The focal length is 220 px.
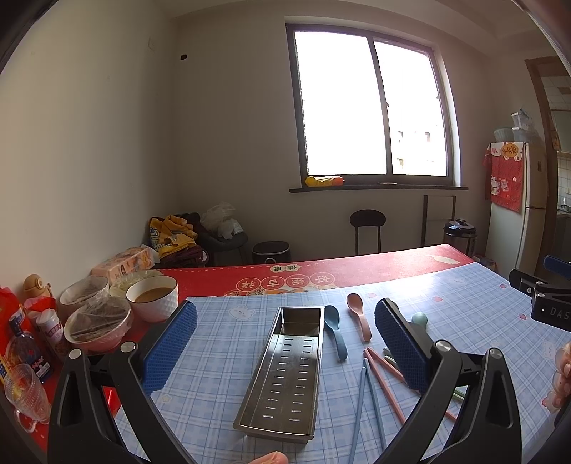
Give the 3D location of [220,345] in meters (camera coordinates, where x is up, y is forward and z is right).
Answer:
(-0.216, 0.388, -0.125)

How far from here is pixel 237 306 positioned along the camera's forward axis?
0.527m

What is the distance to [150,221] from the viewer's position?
101.4 centimetres

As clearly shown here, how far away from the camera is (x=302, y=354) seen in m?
0.356

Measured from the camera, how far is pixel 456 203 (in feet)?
4.718

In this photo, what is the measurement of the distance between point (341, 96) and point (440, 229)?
132.4 cm

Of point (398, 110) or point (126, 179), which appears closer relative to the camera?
point (126, 179)

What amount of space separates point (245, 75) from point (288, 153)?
26.28 inches

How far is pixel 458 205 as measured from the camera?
144.2cm

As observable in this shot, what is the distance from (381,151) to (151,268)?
1.671 m

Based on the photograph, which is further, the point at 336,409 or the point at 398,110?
the point at 398,110

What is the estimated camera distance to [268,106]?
1276 mm

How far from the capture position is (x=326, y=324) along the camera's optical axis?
431 millimetres

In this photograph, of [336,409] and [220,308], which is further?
[220,308]

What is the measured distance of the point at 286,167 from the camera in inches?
54.32

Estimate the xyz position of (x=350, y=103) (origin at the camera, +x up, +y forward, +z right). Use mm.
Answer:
(1008, 1379, 502)

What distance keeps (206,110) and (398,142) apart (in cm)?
146.3

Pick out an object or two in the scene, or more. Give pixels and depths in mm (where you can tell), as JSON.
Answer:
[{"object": "blue spoon", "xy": [335, 330], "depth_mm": 386}, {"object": "long perforated steel tray", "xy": [287, 371], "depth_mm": 319}, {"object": "glass", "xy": [25, 396]}, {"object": "pink spoon", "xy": [358, 310], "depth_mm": 450}, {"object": "red cloth", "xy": [357, 271], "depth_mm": 654}, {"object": "green spoon", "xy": [419, 318]}]
